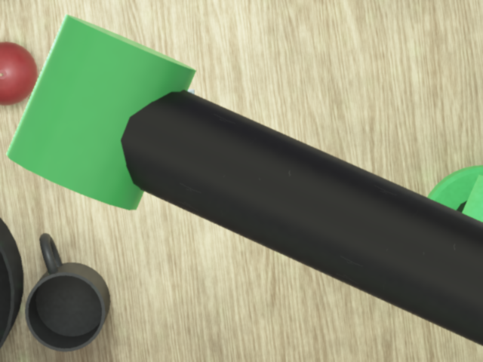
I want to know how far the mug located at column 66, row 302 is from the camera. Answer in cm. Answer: 203 cm
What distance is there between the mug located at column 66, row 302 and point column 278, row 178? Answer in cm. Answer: 73 cm
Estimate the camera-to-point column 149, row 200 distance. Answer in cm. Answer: 203 cm
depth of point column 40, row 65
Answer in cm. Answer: 202 cm
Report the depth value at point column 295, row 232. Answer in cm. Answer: 134 cm
